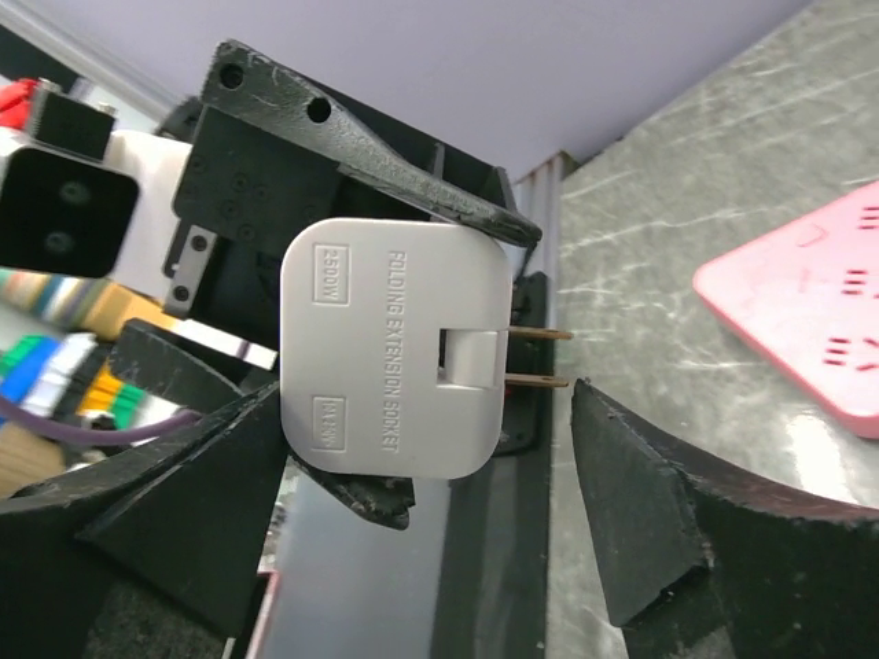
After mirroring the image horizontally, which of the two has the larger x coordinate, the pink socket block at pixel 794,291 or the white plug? The white plug.
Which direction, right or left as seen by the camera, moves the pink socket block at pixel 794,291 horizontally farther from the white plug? Right.
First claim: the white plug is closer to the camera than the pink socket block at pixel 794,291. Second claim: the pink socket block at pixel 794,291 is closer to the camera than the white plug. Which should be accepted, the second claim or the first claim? The first claim.
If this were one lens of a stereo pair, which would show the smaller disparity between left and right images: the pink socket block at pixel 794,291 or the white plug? The pink socket block.
